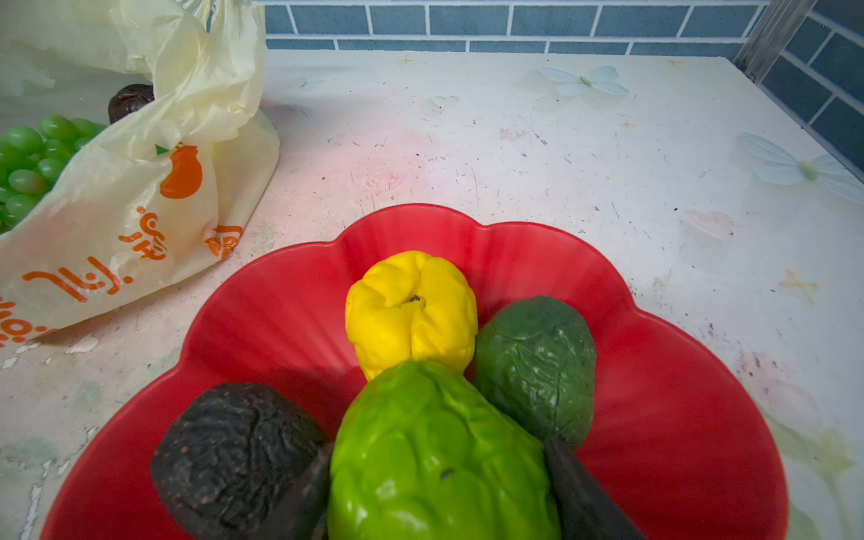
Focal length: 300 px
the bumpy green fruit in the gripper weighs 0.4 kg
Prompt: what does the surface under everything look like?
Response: it's a worn, whitish tabletop with faded dragonfly and flower patterns and lots of scuffs.

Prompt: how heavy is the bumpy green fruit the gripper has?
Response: 0.4 kg

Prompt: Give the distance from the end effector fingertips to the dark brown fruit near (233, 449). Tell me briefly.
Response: From the fingertips, the distance to the dark brown fruit near (233, 449) comes to 75mm.

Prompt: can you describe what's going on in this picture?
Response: a gripper is at the bottom of the view with a bumpy bright green fruit between its jaws, over a scalloped red dish. the dish also has a yellow pumpkin-shaped item, a dark green one and a wrinkled blackish one. off to the left there's a cream plastic bag with orange print, with green grapes and something dark showing in it.

